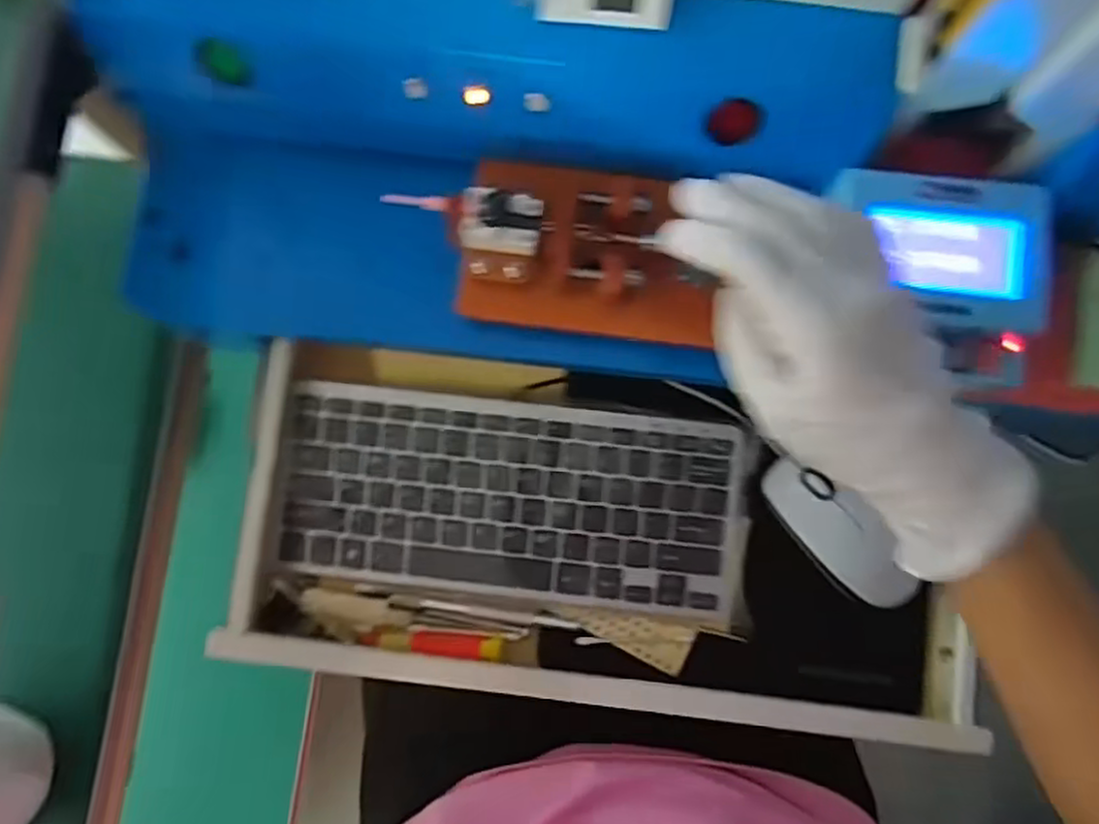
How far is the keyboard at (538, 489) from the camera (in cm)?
44.7
